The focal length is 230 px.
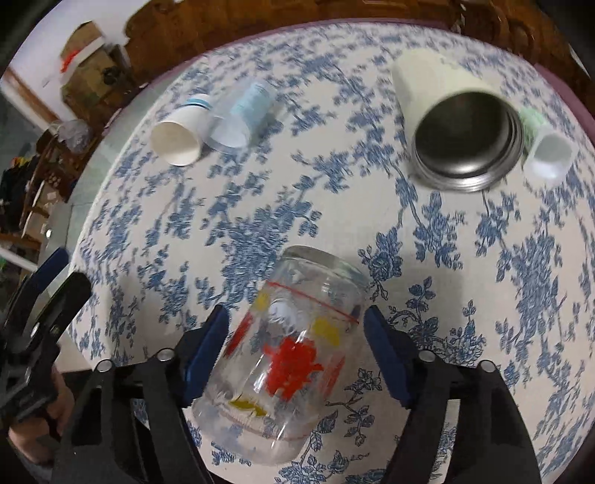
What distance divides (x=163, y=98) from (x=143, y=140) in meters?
0.193

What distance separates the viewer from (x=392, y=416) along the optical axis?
10.8 cm

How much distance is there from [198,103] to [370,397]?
13.28 inches

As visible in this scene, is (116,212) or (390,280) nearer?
(390,280)

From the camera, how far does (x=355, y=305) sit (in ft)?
0.356

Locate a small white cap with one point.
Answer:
(550, 156)

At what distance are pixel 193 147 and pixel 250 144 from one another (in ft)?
0.230

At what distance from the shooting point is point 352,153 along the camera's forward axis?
0.184 meters

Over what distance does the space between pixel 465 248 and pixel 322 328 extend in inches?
4.73

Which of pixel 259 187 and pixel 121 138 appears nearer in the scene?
pixel 259 187

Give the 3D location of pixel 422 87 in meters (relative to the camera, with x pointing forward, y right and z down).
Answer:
(0.103, 0.082, -0.106)

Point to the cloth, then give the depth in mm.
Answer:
[260,223], 184 mm

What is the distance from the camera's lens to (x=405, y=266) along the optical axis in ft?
0.462

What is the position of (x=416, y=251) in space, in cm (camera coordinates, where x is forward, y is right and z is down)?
(14.2, 8.2, 0.1)

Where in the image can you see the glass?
(294,354)

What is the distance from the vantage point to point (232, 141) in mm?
223

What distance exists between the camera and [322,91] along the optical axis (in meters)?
0.231

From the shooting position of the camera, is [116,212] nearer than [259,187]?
No

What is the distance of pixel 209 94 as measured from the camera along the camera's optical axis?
12.71 inches

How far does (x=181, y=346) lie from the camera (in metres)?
0.076
